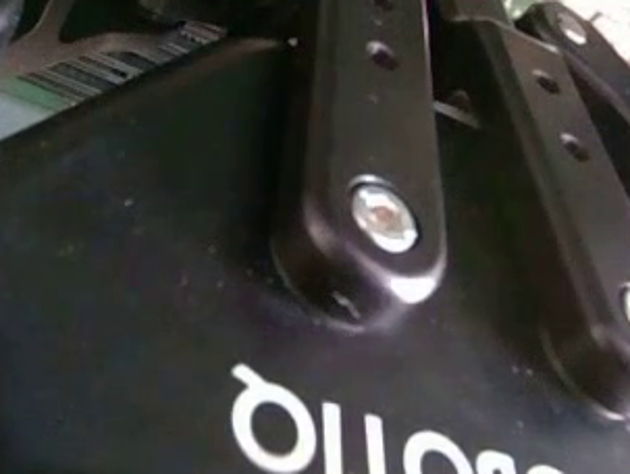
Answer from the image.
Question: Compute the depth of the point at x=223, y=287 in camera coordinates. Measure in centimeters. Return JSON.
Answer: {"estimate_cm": 7.1}

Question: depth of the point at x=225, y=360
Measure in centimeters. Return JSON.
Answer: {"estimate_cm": 6.7}

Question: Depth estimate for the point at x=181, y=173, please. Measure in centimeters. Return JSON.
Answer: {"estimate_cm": 7.7}

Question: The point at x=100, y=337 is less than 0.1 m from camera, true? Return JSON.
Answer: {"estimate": true}

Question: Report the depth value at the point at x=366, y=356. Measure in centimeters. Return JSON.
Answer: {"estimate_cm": 7.5}

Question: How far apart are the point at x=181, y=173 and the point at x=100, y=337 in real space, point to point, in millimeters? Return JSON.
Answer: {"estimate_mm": 20}

